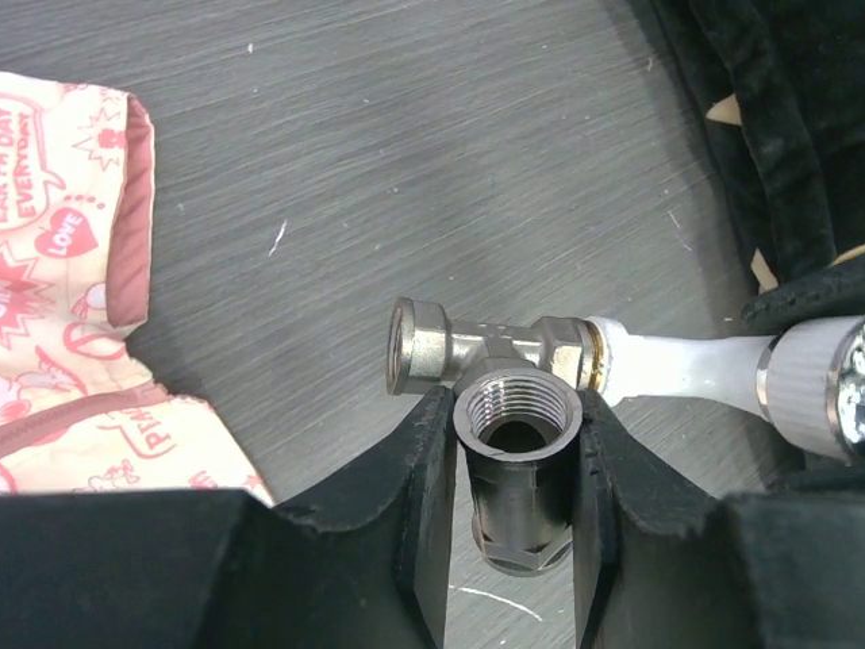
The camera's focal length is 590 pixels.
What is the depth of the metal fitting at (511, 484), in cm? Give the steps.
Actual size ≈ 4.7 cm
Opposite edges: (504, 571), (522, 365)
Size in the image = √((522 − 504)² + (571 − 365)²) = 207 px
Depth = focal length × actual size / size in the image = 590 × 4.7 / 207 = 13.4 cm
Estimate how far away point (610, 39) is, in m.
0.485
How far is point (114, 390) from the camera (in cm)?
29.1
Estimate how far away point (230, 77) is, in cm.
35.9
